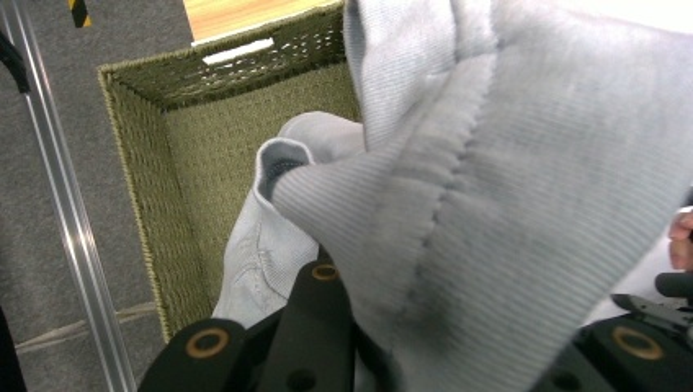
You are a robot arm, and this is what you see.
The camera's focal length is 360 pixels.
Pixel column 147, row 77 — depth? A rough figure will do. 374 mm
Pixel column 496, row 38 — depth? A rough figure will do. 62 mm
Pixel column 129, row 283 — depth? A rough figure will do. 1141 mm
